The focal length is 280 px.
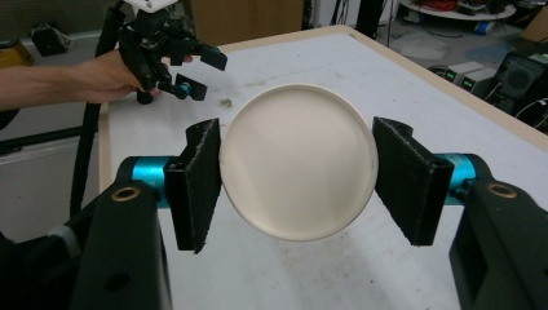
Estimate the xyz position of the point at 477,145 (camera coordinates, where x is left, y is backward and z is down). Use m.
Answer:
(-0.261, -0.354, -0.013)

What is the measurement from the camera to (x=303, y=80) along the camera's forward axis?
48.6 cm

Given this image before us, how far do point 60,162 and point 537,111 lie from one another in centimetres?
228.3

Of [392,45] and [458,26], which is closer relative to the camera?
[392,45]

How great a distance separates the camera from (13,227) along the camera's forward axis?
3.446 ft

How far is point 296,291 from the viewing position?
23.2 centimetres

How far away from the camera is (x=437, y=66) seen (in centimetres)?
199.9

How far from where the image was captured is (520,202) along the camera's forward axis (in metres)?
0.066

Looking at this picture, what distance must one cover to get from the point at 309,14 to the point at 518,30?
1.981 metres

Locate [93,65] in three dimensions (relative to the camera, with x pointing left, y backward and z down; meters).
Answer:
(0.228, -0.354, -0.115)

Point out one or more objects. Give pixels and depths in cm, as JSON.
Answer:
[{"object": "cup", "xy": [297, 160], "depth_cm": 9.7}]

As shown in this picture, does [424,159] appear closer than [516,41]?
Yes

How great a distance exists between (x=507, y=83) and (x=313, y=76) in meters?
1.362

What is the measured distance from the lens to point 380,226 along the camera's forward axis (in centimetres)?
27.4

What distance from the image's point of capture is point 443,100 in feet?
1.419

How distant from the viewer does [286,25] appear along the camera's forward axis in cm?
194.7

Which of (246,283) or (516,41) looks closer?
(246,283)

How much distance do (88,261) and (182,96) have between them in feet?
1.038
